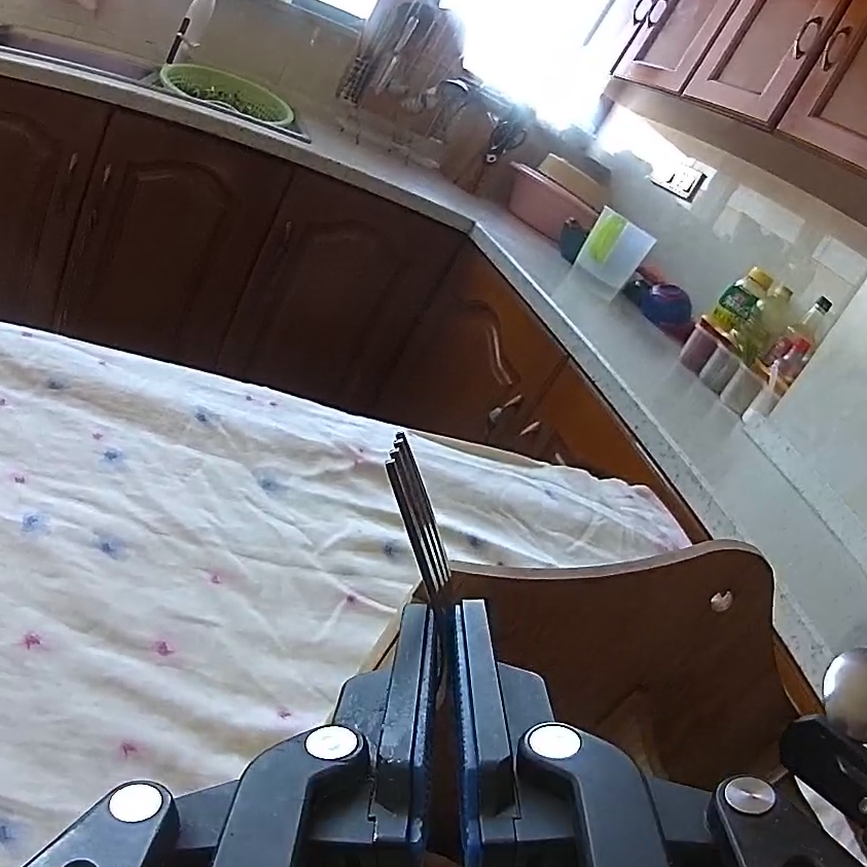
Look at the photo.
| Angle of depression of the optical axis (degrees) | 28 |
